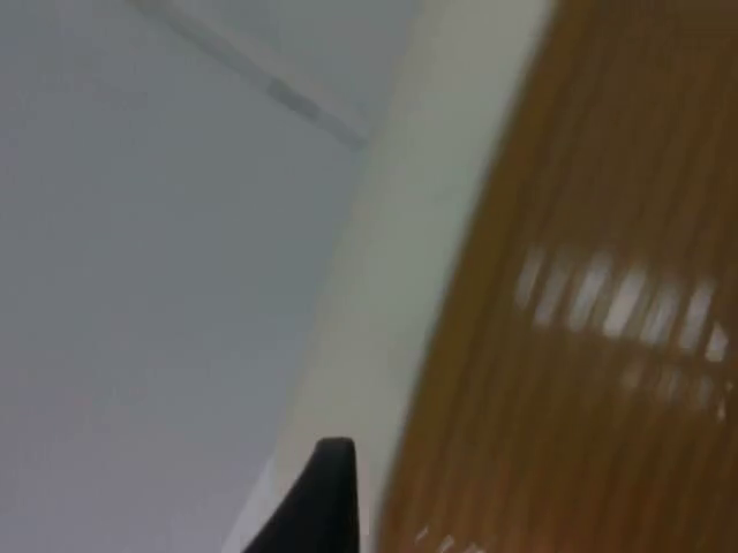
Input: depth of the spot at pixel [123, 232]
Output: Roughly 17.5in
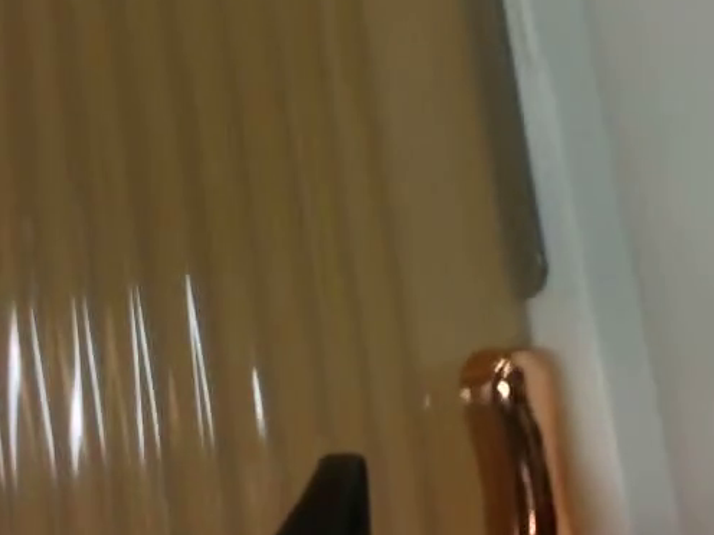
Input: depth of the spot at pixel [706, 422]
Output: Roughly 9.3in
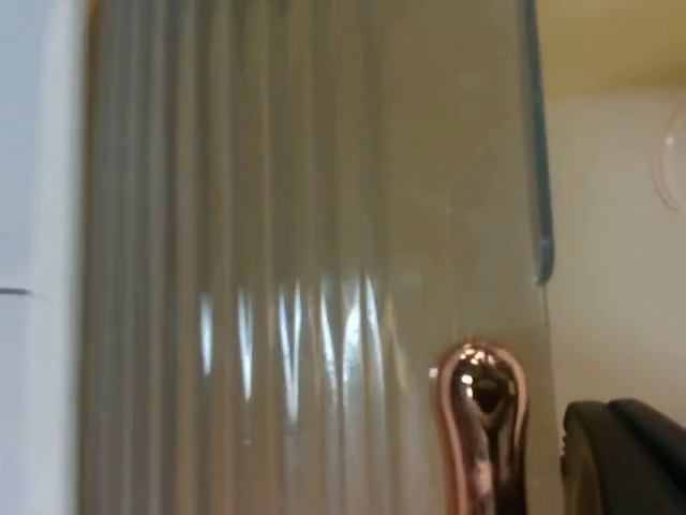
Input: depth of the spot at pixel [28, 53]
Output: Roughly 14.5in
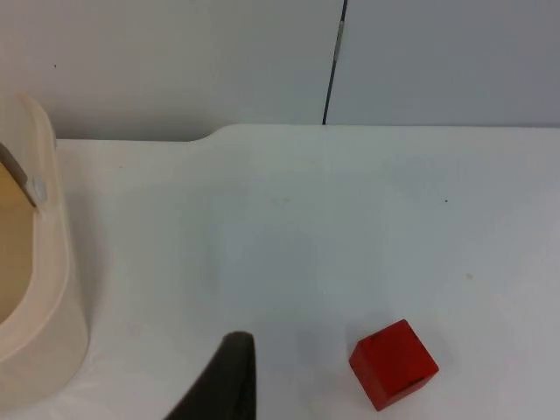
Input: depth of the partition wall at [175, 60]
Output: Roughly 22.5in
